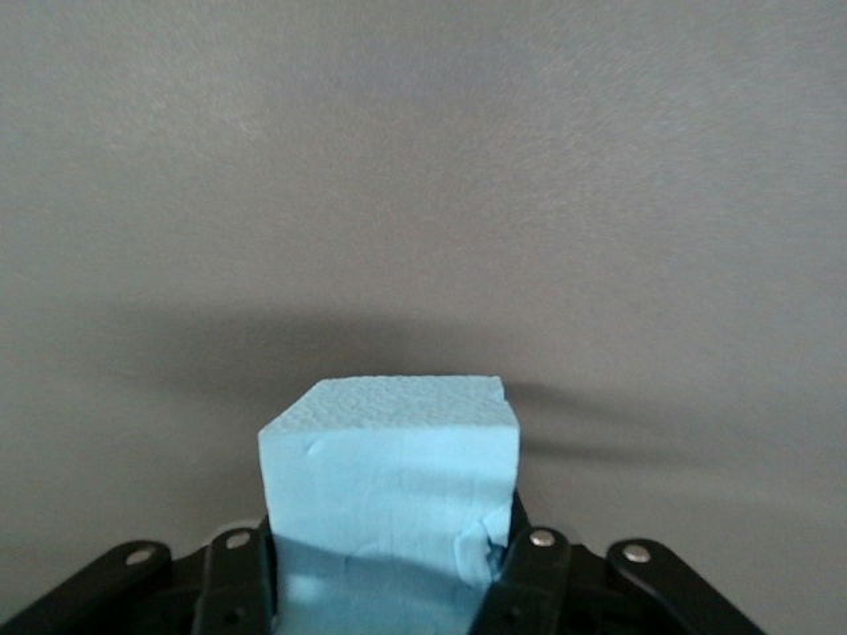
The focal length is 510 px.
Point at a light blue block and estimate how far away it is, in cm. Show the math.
Location: (389, 472)
Opposite edges: (267, 505), (510, 505)
Apparent size = 510 − 267 = 243 px
Actual size ≈ 6.0 cm
Distance from the camera = focal length × actual size / apparent size = 510 × 6.0 / 243 = 12.6 cm
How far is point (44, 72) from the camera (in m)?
0.191
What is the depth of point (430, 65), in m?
0.180
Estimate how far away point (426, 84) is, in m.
0.181
